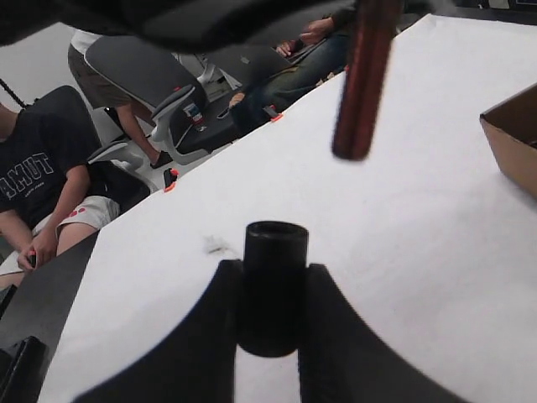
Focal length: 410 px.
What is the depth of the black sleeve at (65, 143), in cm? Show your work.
Real size ≈ 20.8 cm
Endpoints: (52, 115), (76, 165)
Apparent size = √((76 − 52)² + (165 − 115)²) = 55 px
Depth = focal length × real size ÷ apparent size = 410 × 20.8 ÷ 55 = 155.1 cm
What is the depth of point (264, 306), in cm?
11.3
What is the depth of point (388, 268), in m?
0.276
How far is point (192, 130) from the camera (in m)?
2.146
